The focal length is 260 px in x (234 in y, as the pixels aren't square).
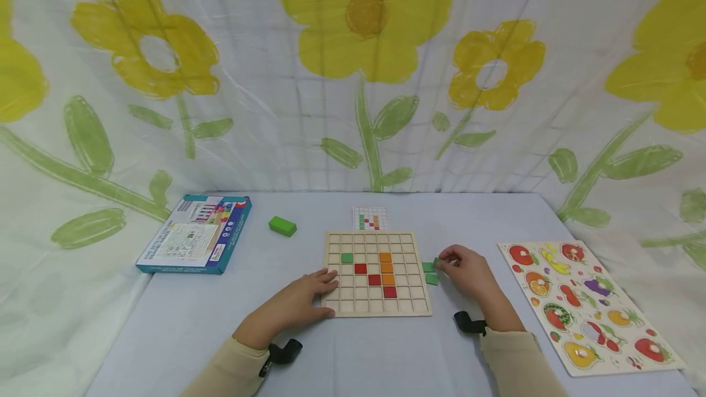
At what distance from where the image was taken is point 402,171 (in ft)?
2.24

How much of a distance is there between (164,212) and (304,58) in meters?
0.50

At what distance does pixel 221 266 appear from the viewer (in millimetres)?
553

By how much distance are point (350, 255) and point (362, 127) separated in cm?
32.8

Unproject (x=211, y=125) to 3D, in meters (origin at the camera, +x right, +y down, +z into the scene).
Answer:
(-0.312, -0.174, 0.559)

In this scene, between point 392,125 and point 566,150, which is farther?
point 566,150

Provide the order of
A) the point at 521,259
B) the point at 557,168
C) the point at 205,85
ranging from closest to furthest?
the point at 205,85
the point at 521,259
the point at 557,168

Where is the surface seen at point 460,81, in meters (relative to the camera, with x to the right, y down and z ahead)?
(0.207, -0.261, 0.522)

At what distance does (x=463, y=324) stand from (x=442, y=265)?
0.12m

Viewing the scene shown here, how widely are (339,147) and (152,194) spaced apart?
43.1 centimetres

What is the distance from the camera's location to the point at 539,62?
0.50 m

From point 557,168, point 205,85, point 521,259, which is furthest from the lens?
point 557,168

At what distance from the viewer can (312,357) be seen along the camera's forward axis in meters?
0.45

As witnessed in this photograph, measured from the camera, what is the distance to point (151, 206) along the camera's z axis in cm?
56.8

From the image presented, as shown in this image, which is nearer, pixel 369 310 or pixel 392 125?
pixel 369 310

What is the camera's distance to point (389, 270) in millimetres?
580

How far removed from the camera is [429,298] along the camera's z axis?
0.54 m

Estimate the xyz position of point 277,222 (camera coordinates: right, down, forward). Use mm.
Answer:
(-191, 64, 627)

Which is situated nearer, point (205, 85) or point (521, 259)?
point (205, 85)

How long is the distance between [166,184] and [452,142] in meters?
0.68

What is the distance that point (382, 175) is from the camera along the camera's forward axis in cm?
70.4

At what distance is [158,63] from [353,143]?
39.4 cm

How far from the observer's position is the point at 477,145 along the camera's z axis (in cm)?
64.4
